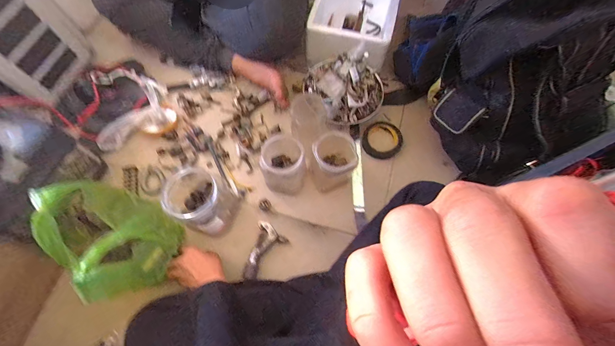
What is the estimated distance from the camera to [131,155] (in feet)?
2.362

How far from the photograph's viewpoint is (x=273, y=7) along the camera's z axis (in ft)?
2.549

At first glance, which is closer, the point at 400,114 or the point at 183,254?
the point at 183,254

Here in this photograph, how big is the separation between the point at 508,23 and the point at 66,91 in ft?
3.432

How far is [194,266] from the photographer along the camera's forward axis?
1.764ft

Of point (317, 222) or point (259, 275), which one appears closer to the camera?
point (259, 275)

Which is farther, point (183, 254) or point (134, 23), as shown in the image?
point (134, 23)

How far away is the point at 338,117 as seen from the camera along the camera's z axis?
708 millimetres

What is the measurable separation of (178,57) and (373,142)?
2.091 ft

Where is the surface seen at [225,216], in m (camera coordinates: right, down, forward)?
(-0.186, 0.098, 0.628)

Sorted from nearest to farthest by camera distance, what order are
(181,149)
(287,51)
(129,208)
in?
(129,208) < (181,149) < (287,51)

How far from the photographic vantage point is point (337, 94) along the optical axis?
2.227 feet

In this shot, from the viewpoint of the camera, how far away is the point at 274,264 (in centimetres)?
63.5

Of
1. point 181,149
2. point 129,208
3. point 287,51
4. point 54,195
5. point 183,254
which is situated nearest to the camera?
point 54,195

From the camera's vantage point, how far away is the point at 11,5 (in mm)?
651

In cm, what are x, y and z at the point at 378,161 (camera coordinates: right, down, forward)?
(18.8, -3.1, 72.9)

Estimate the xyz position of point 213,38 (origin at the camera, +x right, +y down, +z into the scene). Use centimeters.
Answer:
(-27.1, -38.8, 80.0)

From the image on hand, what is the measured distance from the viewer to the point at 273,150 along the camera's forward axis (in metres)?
0.696

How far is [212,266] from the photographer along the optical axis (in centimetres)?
53.1

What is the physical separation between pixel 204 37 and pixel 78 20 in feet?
1.399

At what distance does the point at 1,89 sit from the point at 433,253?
102.2 cm

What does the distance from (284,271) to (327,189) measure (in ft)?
0.726

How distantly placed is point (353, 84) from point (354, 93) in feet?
0.072
